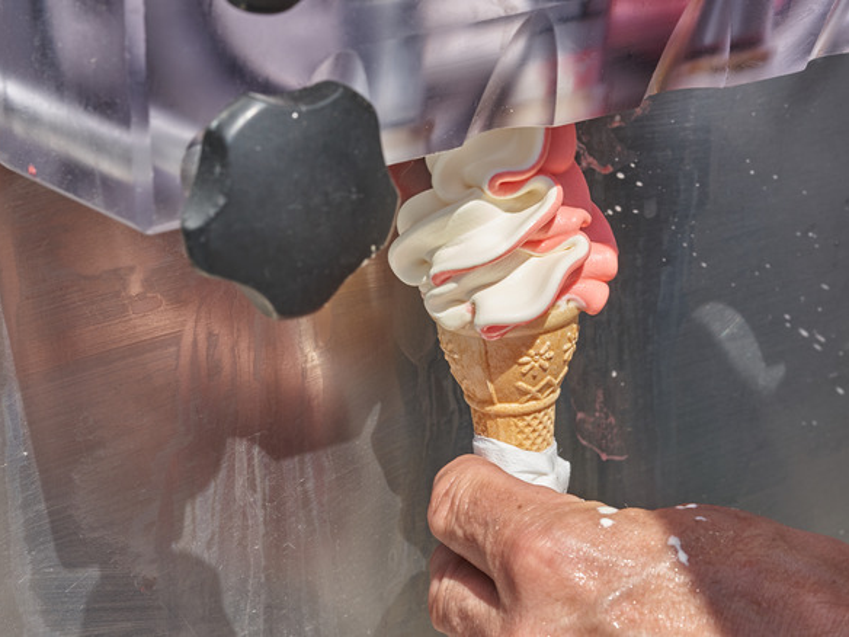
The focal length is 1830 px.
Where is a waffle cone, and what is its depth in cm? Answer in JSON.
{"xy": [515, 375], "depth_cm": 64.7}
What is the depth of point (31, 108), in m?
0.545
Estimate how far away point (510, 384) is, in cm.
65.0
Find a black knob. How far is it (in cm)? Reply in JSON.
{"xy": [290, 195], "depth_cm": 50.8}
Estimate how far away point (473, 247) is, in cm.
60.8
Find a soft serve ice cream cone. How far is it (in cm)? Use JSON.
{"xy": [506, 271], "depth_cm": 62.2}
